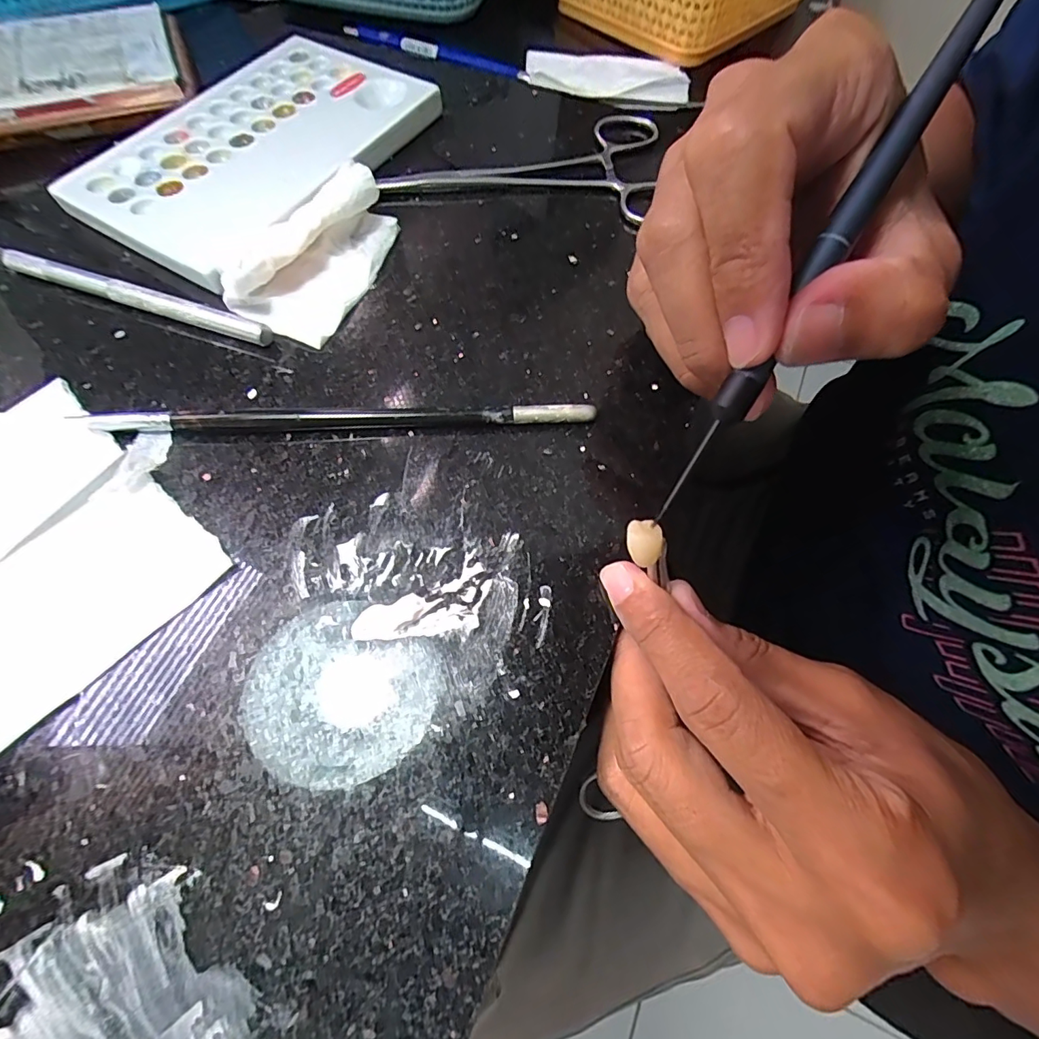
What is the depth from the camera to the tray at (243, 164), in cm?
22.2
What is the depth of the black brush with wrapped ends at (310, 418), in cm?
16.4
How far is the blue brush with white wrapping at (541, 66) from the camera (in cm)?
30.0
